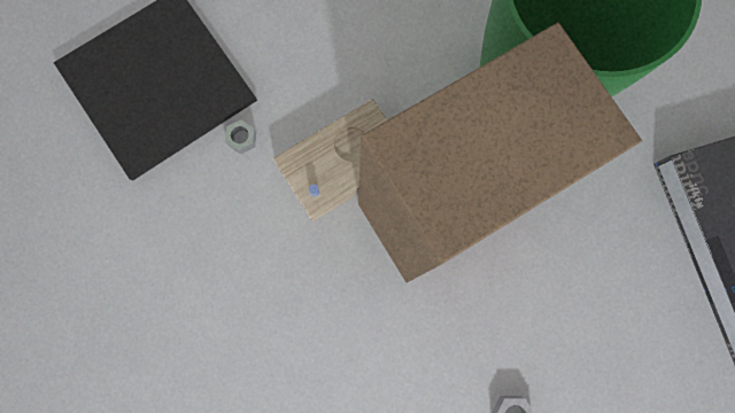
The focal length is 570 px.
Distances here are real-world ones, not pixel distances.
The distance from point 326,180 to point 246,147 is 0.052 m.
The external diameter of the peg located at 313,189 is 0.005 m.
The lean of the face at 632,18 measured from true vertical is 6 deg.
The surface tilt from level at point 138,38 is 0 deg.
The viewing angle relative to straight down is 11 deg.
